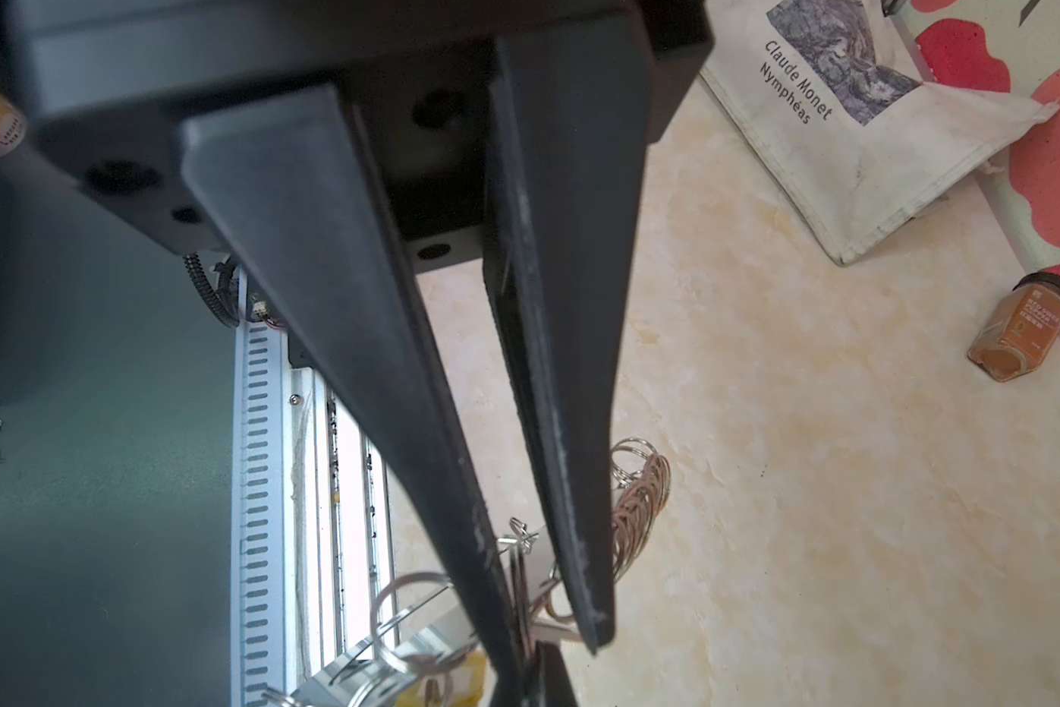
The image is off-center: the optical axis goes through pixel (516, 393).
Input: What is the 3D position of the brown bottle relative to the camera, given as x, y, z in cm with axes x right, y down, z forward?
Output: (47.1, -5.0, 49.0)
